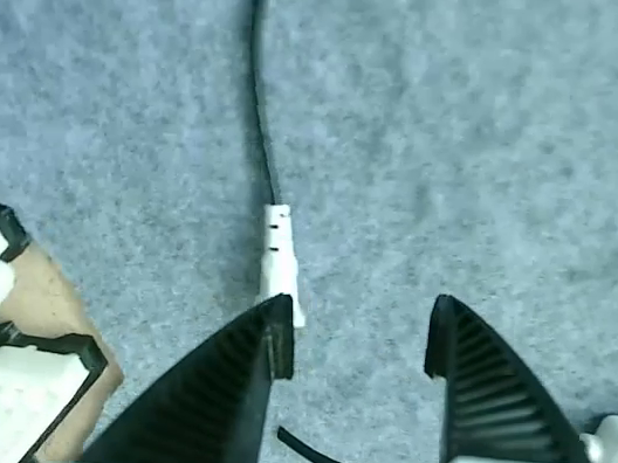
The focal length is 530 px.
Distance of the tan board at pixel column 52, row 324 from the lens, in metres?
Around 0.199 m.
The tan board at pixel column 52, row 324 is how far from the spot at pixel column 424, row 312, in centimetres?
That's roughly 13.5 cm.
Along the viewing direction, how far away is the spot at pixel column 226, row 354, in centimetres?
The camera is 10.4 cm from the spot at pixel column 226, row 354.
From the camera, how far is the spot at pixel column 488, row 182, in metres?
0.165 m.
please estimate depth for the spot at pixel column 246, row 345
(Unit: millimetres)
Somewhere near 107 mm.
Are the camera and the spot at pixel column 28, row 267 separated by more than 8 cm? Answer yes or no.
Yes
